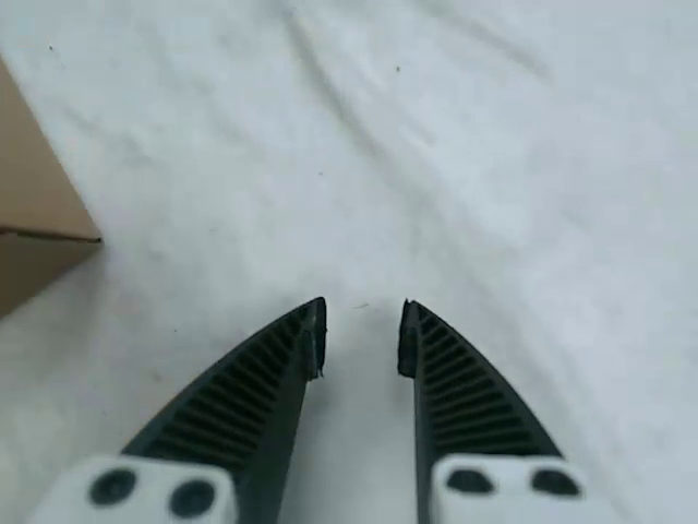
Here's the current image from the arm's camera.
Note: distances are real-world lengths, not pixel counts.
Kindly provide the distance between point 501,205 and point 109,376.
144 mm or so.
is point 431,116 further away than 70 mm from cam
Yep.
Please compute the straight-line distance between point 431,116 and point 528,343.
About 80 mm, straight-line.
Can you measure point 221,246 to point 241,24?
About 76 mm.
